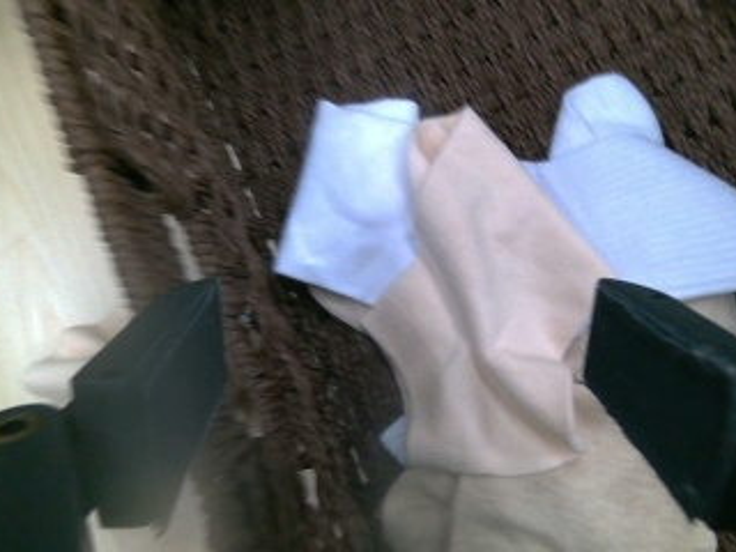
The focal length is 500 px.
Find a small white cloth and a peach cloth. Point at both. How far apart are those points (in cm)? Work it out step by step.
Small white cloth: at (357, 208), depth ≈ 20.5 cm
Peach cloth: at (495, 346), depth ≈ 17.3 cm
Difference across the image ≈ 7.1 cm
Depth difference = 20.5 - 17.3 = 3.2 cm
Distance = √(difference across the image² + depth difference²) = √(7.1² + 3.2²) = 7.8 cm
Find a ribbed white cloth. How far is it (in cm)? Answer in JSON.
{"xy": [668, 217], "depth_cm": 17.7}
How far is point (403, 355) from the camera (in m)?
0.195
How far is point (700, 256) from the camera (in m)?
0.170
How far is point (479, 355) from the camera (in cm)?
17.6
